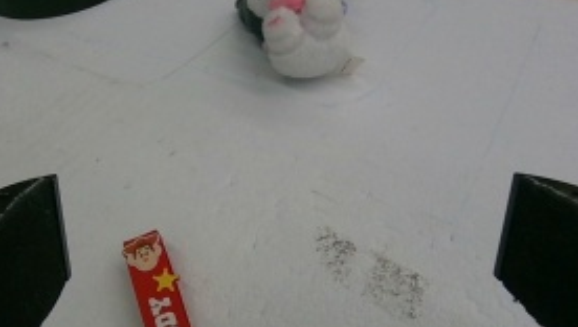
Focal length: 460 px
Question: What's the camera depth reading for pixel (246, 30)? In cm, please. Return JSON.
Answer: {"estimate_cm": 35.4}

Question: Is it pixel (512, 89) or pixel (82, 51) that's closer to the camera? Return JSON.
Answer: {"estimate": "pixel (512, 89)"}

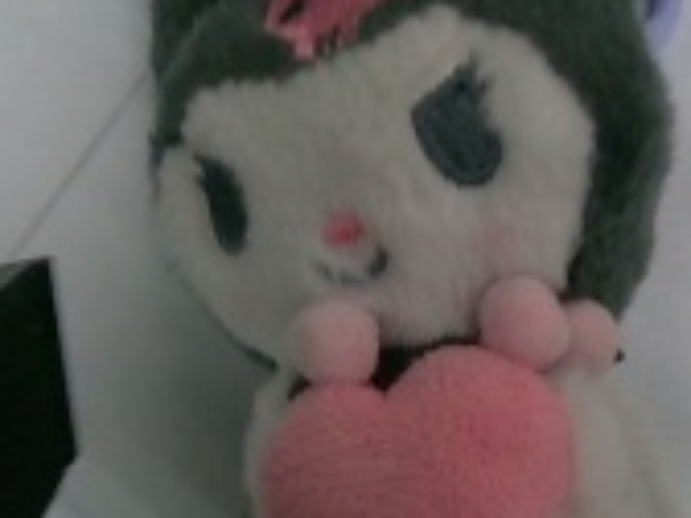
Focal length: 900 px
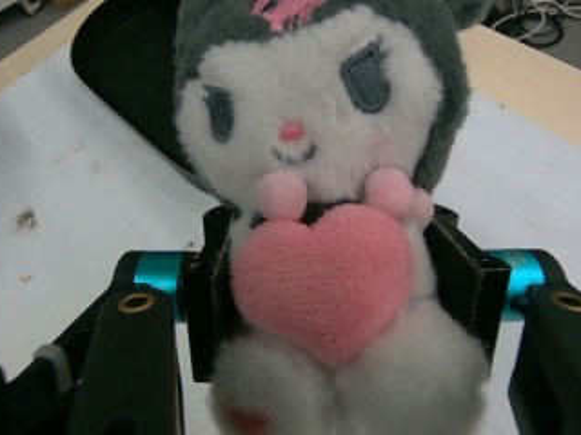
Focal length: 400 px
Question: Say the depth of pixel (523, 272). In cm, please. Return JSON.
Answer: {"estimate_cm": 8.0}

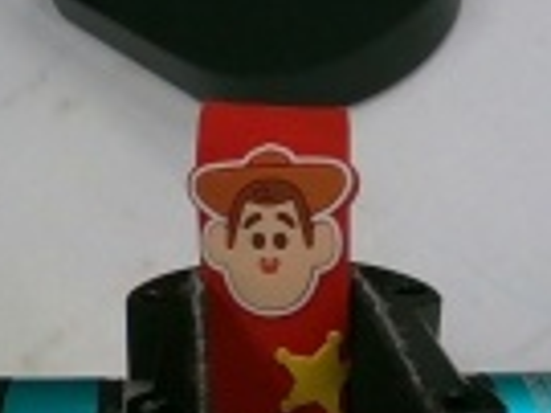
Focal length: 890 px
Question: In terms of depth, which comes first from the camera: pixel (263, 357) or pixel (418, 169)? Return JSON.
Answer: {"estimate": "pixel (263, 357)"}

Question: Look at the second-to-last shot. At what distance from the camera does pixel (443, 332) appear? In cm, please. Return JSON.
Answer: {"estimate_cm": 7.3}

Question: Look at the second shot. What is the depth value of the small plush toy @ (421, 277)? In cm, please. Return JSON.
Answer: {"estimate_cm": 8.8}

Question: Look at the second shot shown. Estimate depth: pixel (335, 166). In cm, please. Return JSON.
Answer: {"estimate_cm": 9.2}

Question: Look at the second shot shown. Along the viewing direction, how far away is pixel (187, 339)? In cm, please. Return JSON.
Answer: {"estimate_cm": 13.8}

